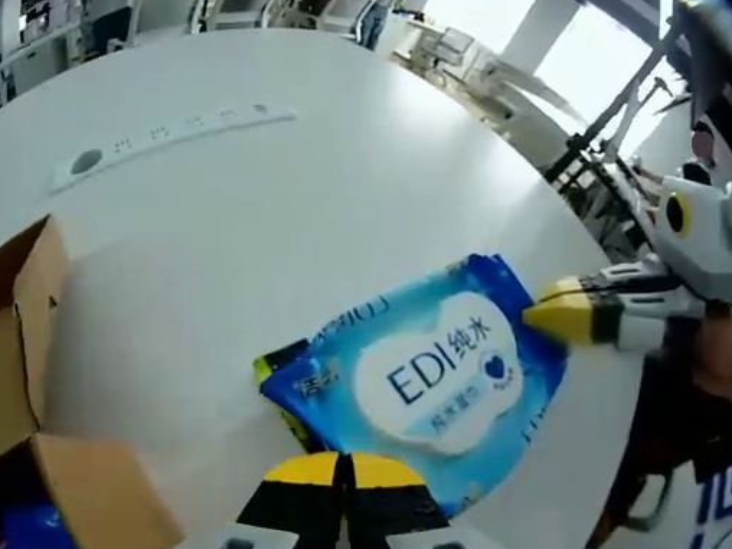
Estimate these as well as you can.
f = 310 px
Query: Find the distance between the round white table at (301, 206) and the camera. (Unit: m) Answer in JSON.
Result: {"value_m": 0.247}
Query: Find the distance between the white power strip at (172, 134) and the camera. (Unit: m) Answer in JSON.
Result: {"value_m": 0.255}
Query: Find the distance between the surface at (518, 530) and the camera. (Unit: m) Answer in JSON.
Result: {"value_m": 0.147}
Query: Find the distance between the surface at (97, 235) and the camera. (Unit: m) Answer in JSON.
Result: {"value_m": 0.168}
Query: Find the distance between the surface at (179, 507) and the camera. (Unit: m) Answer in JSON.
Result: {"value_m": 0.101}
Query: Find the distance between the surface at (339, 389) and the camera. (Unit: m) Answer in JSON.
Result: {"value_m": 0.122}
